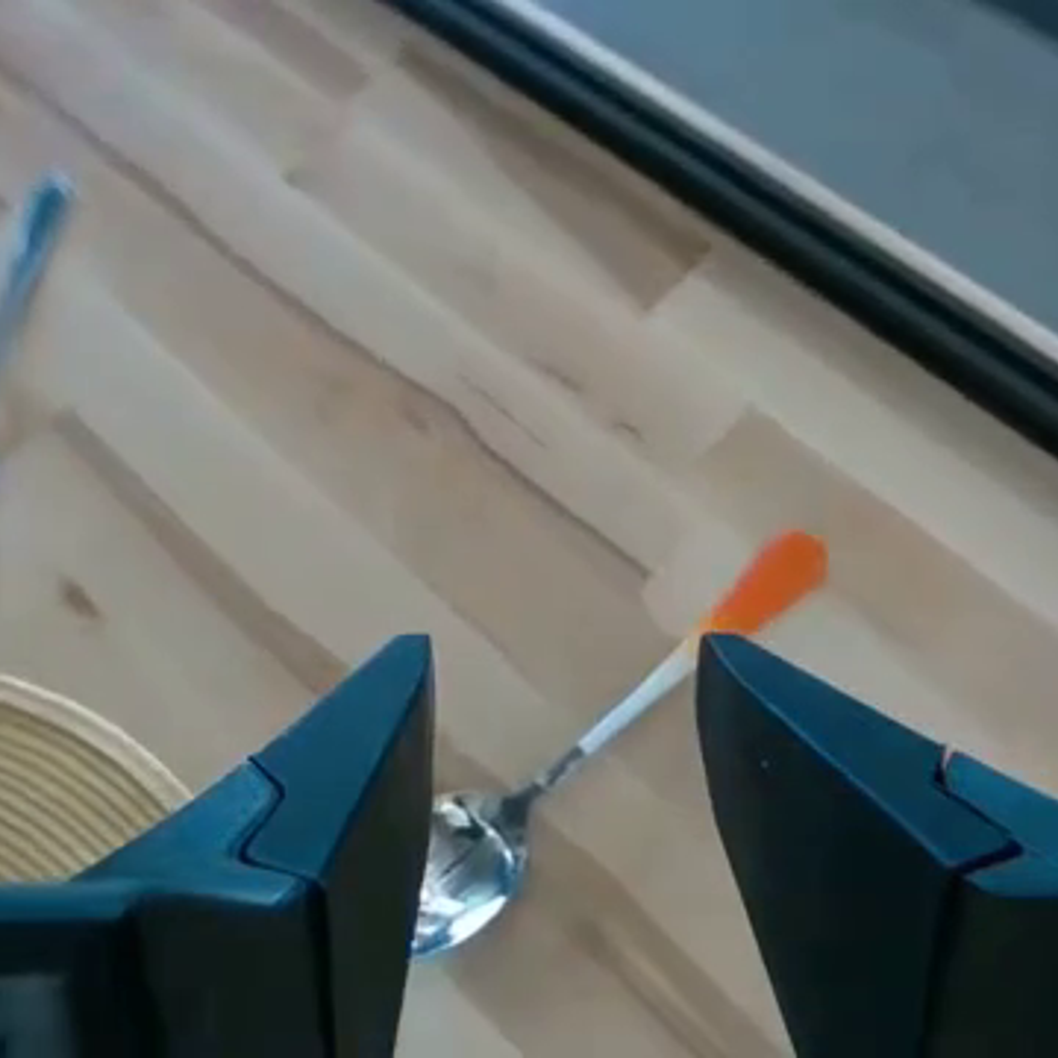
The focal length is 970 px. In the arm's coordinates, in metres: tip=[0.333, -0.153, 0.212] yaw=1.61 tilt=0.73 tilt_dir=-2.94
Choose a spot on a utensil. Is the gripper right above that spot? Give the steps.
Utensil: at (477, 827)
Where the gripper would land: (623, 817)
Gap right in the picture ≈ -0.046 m
Gap up in the picture ≈ -0.003 m
Picture right, in the arm's axes = (cos(yaw), sin(yaw)) = (cos(1.61), sin(1.61)) = (-0.039, 0.999)
Picture up, in the arm's axes = (-sin(yaw), cos(yaw)) = (-0.999, -0.039)
Move = gap right × picture right + gap up × picture up = -0.046 × (-0.039, 0.999) + (-0.003) × (-0.999, -0.039) = (0.005, -0.046) m
Target = tip + move = (0.333, -0.153) + (0.005, -0.046) = (0.338, -0.199) m
Distance to move = √(0.005² + (-0.046)²) = 0.046 m
Lined up (within 0.02 m)? 0.046 ≥ 0.02, so no
